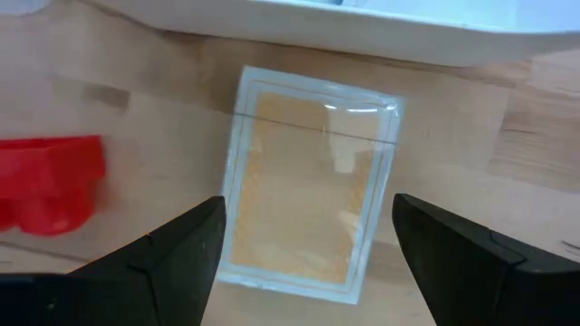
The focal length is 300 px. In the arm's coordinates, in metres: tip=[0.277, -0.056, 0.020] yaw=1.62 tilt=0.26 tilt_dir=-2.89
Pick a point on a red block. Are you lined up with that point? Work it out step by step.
Red block: pixel (51, 167)
Spot straight below the gripper: (315, 202)
Gap right in the image ~ -0.099 m
Gap up in the image ~ 0.017 m
Image right, in the arm's axes = (cos(yaw), sin(yaw)) = (cos(1.62), sin(1.62)) = (-0.049, 0.999)
Image up, in the arm's axes = (-sin(yaw), cos(yaw)) = (-0.999, -0.049)
Move = gap right * image right + gap up * image up = -0.099 * (-0.049, 0.999) + 0.017 * (-0.999, -0.049) = (-0.012, -0.100) m
New position = tip + move = (0.277, -0.056) + (-0.012, -0.100) = (0.265, -0.156) m
Distance to move = sqrt((-0.012)**2 + (-0.100)**2) = 0.101 m
Lined up (within 0.02 m)? 0.101 >= 0.02, so no
